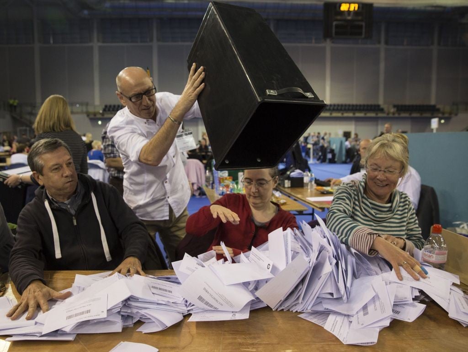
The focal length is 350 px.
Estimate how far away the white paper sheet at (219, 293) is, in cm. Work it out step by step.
Endpoints: (187, 277), (243, 307)
Real span: about 18.4 cm
Span in pixels = sqrt((243 - 187)^2 + (307 - 277)^2) = 64 px
Depth = focal length * real span / span in pixels = 350 * 18.4 / 64 = 100.6 cm
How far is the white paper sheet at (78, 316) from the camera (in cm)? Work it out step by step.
Endpoints: (44, 322), (107, 304)
Real span: about 18.4 cm
Span in pixels = sqrt((107 - 44)^2 + (322 - 304)^2) = 66 px
Depth = focal length * real span / span in pixels = 350 * 18.4 / 66 = 97.6 cm
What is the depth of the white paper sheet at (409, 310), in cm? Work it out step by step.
Endpoints: (392, 306), (423, 312)
Real span: about 9.2 cm
Span in pixels = sqrt((423 - 392)^2 + (312 - 306)^2) = 32 px
Depth = focal length * real span / span in pixels = 350 * 9.2 / 32 = 100.6 cm
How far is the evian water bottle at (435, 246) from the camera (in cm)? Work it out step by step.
Endpoints: (440, 225), (425, 262)
Real span: about 14.9 cm
Span in pixels = sqrt((440 - 425)^2 + (262 - 225)^2) = 40 px
Depth = focal length * real span / span in pixels = 350 * 14.9 / 40 = 130.4 cm
